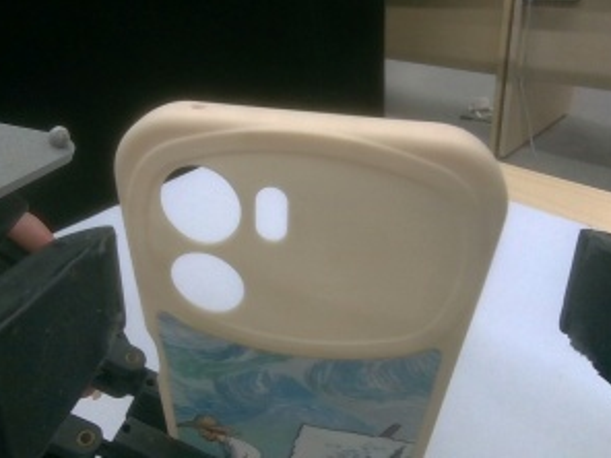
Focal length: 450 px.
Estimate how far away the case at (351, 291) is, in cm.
10.0
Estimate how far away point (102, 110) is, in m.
1.012
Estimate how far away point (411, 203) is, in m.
0.084
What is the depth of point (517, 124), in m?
1.735
